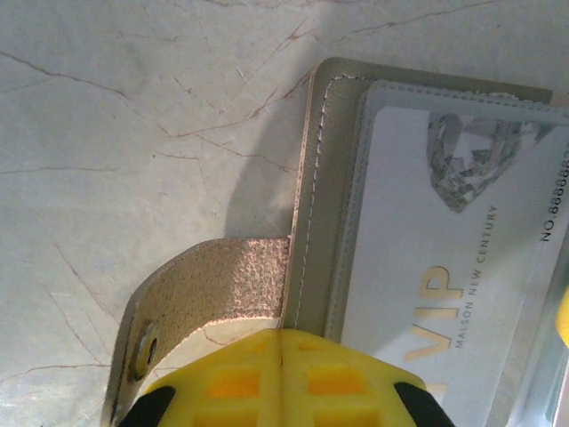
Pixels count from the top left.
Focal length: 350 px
the move, not forward, that aims the claw at the snap strap located at (x=204, y=286) in centimetres?
1.9 to the left, 2.1 up
